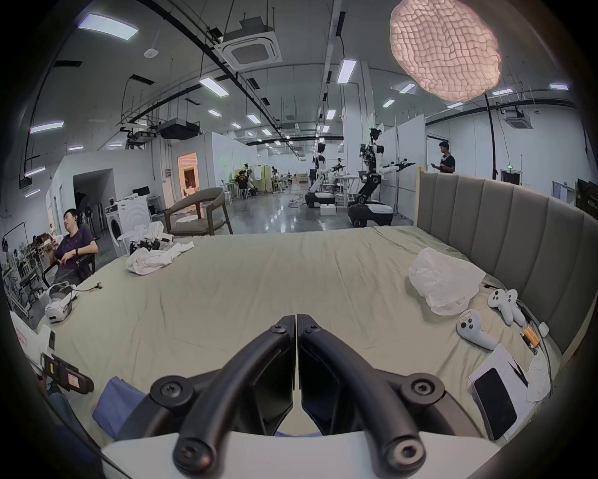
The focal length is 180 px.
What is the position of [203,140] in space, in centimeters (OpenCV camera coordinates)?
(-386.7, -399.2, 576.9)

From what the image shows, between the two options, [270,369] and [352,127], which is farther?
[352,127]

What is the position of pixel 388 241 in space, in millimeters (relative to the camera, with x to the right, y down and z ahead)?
(443, 11, 808)

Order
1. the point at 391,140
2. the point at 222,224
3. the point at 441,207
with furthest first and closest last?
the point at 391,140
the point at 222,224
the point at 441,207

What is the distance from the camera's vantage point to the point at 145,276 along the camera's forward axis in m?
0.583

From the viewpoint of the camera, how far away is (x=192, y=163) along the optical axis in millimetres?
6173

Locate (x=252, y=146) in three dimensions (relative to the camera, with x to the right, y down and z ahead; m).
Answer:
(-2.045, -4.073, 6.956)

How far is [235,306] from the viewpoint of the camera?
449 millimetres

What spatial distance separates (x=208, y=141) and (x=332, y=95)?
5126 millimetres

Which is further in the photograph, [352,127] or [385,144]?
[352,127]

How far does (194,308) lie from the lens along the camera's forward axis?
1.419 feet

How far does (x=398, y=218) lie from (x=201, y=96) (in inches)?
300.52

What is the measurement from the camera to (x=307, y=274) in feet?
1.972

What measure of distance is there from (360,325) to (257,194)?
7.343 metres

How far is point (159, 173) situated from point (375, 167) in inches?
303.44

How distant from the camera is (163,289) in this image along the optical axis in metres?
0.510

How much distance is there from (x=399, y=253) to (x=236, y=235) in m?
0.896

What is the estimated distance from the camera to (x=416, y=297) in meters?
0.418

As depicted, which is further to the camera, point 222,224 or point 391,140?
point 391,140

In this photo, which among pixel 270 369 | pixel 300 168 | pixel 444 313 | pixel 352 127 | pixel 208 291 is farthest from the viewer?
pixel 300 168

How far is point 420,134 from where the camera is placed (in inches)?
76.73

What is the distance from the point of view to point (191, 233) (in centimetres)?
137.9

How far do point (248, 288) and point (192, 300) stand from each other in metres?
0.188
